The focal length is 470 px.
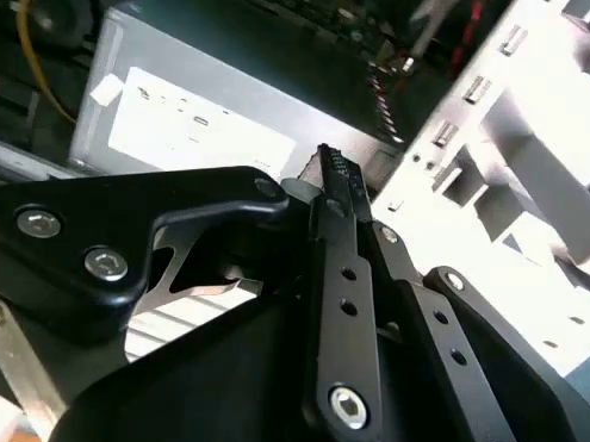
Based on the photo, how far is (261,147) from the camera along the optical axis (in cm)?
21.9

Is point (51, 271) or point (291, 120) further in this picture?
point (291, 120)

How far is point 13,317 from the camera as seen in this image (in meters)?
0.074

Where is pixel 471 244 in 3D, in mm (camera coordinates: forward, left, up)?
(434, -163, -22)

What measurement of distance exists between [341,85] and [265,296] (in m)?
0.192

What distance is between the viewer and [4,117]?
221mm

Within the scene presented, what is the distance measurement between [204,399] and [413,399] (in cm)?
3.7

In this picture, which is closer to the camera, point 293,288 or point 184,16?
point 293,288

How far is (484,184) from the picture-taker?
352 mm

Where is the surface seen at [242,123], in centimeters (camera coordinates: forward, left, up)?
(21.3, 2.4, 4.4)

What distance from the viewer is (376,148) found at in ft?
0.710

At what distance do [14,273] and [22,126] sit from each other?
0.182 meters

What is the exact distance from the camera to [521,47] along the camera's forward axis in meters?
0.175

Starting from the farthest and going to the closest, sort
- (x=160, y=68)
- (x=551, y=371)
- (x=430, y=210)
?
(x=430, y=210), (x=160, y=68), (x=551, y=371)

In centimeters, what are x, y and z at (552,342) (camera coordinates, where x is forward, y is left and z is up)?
(50.3, -27.5, -13.0)

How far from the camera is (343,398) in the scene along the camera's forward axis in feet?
0.221

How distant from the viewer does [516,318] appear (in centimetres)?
48.4

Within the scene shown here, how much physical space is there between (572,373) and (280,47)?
6.477 ft

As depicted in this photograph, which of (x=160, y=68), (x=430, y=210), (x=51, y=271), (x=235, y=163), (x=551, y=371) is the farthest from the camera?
(x=430, y=210)

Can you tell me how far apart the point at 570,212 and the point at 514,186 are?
100mm

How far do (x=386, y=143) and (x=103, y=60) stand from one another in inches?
5.12

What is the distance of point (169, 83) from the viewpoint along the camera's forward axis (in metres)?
0.205
